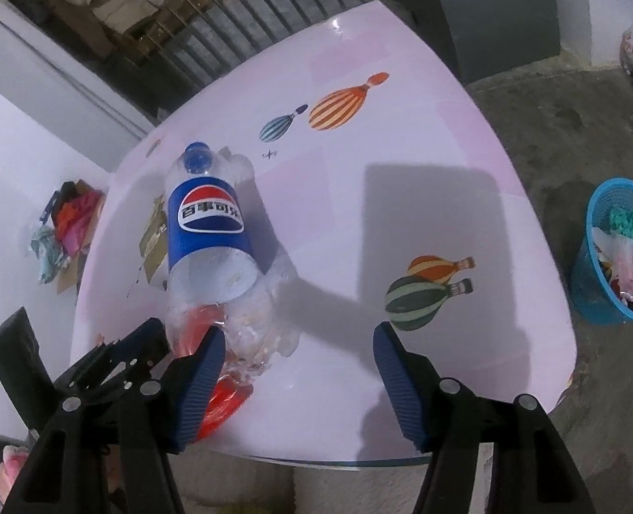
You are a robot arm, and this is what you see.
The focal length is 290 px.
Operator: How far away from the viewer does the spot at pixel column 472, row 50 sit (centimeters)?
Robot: 66.7 centimeters
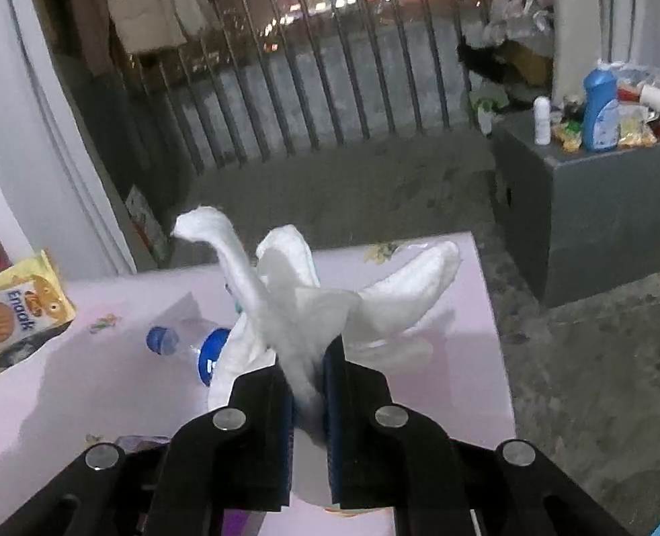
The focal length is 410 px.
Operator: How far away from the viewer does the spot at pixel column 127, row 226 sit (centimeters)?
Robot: 138.9 centimeters
